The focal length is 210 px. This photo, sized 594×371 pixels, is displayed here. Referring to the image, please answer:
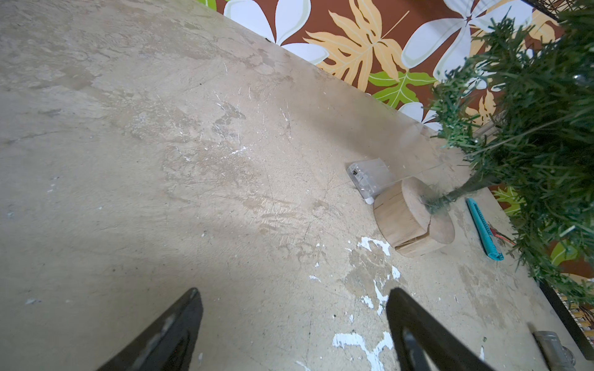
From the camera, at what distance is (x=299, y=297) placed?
7.19 inches

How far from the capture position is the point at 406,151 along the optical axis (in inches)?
18.43

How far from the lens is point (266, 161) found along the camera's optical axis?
9.76 inches

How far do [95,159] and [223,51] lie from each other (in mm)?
245

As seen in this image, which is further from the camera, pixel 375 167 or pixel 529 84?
pixel 375 167

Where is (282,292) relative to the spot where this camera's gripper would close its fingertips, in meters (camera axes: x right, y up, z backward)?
(-0.012, -0.037, -0.083)

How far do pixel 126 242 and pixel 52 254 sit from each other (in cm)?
3.5

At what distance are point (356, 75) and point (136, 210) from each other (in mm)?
531

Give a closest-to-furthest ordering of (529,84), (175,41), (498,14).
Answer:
1. (529,84)
2. (175,41)
3. (498,14)

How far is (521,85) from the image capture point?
6.37 inches

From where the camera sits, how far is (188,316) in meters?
0.083

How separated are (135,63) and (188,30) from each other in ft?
0.407

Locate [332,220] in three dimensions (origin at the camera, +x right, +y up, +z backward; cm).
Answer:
(4.3, -4.2, -24.9)

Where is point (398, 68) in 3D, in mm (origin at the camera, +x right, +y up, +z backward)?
(256, 268, -518)

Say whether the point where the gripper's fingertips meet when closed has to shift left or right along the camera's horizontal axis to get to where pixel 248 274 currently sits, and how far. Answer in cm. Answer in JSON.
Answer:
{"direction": "left", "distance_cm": 4.0}

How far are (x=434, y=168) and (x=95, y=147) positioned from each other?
589 millimetres

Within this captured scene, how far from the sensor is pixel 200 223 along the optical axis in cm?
17.6

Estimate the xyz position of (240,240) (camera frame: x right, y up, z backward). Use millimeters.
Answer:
(-49, -48, -184)

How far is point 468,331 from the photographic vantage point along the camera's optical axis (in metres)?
0.263

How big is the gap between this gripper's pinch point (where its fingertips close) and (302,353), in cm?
9.9

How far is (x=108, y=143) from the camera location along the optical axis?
173mm

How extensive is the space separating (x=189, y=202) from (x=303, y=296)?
0.414 ft

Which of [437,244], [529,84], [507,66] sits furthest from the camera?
[437,244]

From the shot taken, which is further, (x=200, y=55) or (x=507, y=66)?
(x=200, y=55)

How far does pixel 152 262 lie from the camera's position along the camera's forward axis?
0.146 meters

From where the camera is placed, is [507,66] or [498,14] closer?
[507,66]

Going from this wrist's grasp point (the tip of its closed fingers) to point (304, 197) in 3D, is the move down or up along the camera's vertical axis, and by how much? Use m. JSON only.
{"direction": "up", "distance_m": 0.035}
